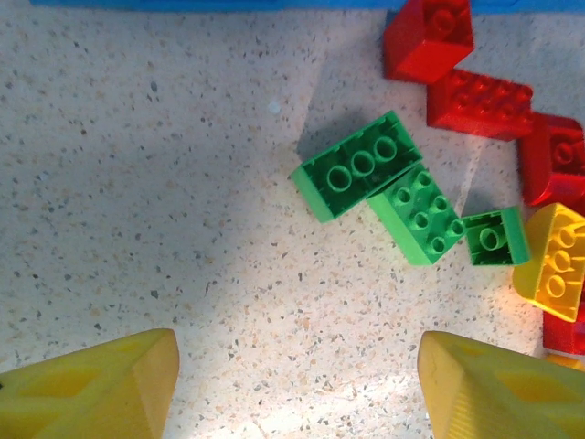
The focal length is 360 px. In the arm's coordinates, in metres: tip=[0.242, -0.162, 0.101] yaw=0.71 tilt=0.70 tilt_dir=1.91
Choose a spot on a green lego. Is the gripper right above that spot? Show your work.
Green lego: at (340, 177)
Going straight down, the gripper lands at: (245, 315)
Gap right in the picture ≈ 0.044 m
Gap up in the picture ≈ 0.069 m
Picture right, in the arm's axes = (cos(yaw), sin(yaw)) = (cos(0.71), sin(0.71)) = (0.758, 0.652)
Picture up, in the arm's axes = (-sin(yaw), cos(yaw)) = (-0.652, 0.758)
Move = gap right × picture right + gap up × picture up = 0.044 × (0.758, 0.652) + 0.069 × (-0.652, 0.758) = (-0.012, 0.081) m
New position = tip + move = (0.242, -0.162) + (-0.012, 0.081) = (0.230, -0.081) m
Length of the move = √((-0.012)² + 0.081²) = 0.082 m
Lined up (within 0.02 m)? 0.082 ≥ 0.02, so no
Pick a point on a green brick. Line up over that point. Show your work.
Green brick: at (496, 237)
Going straight down, the gripper lands at: (245, 315)
Gap right in the picture ≈ 0.139 m
Gap up in the picture ≈ 0.042 m
Picture right, in the arm's axes = (cos(yaw), sin(yaw)) = (cos(0.71), sin(0.71)) = (0.758, 0.652)
Picture up, in the arm's axes = (-sin(yaw), cos(yaw)) = (-0.652, 0.758)
Move = gap right × picture right + gap up × picture up = 0.139 × (0.758, 0.652) + 0.042 × (-0.652, 0.758) = (0.078, 0.122) m
New position = tip + move = (0.242, -0.162) + (0.078, 0.122) = (0.320, -0.040) m
Length of the move = √(0.078² + 0.122²) = 0.145 m
Lined up before the move (within 0.02 m)? 0.145 ≥ 0.02, so no
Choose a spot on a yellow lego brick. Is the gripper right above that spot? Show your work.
Yellow lego brick: at (549, 281)
Going straight down, the gripper lands at: (245, 315)
Gap right in the picture ≈ 0.175 m
Gap up in the picture ≈ 0.017 m
Picture right, in the arm's axes = (cos(yaw), sin(yaw)) = (cos(0.71), sin(0.71)) = (0.758, 0.652)
Picture up, in the arm's axes = (-sin(yaw), cos(yaw)) = (-0.652, 0.758)
Move = gap right × picture right + gap up × picture up = 0.175 × (0.758, 0.652) + 0.017 × (-0.652, 0.758) = (0.122, 0.127) m
New position = tip + move = (0.242, -0.162) + (0.122, 0.127) = (0.364, -0.035) m
Length of the move = √(0.122² + 0.127²) = 0.176 m
Lined up (within 0.02 m)? 0.176 ≥ 0.02, so no
